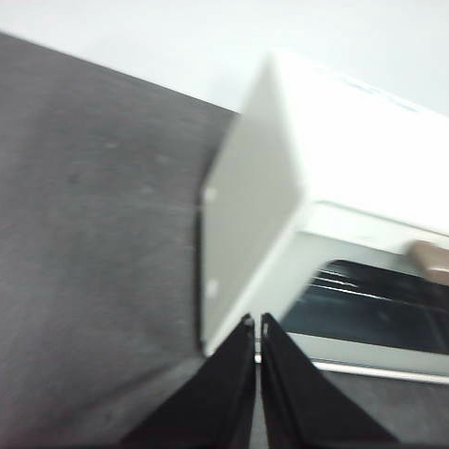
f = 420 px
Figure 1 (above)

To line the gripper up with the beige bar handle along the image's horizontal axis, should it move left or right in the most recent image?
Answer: right
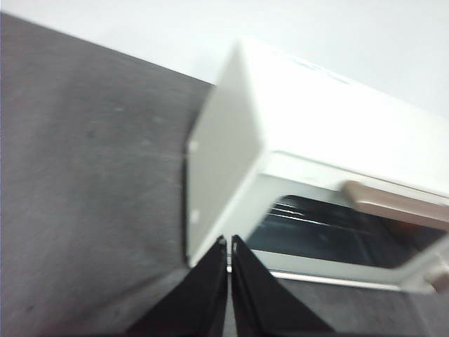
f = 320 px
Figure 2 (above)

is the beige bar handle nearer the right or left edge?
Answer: right
